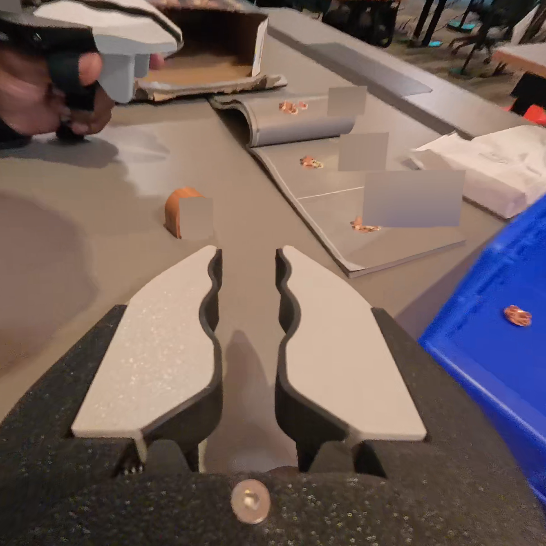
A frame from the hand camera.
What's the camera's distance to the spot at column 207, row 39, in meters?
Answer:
0.583 m
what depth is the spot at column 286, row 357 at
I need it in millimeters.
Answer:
79 mm
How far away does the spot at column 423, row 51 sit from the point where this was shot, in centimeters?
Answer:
421.7 cm
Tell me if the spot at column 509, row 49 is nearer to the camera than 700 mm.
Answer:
no
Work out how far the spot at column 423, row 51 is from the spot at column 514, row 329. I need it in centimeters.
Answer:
511.3 cm
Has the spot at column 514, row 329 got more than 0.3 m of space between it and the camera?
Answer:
no
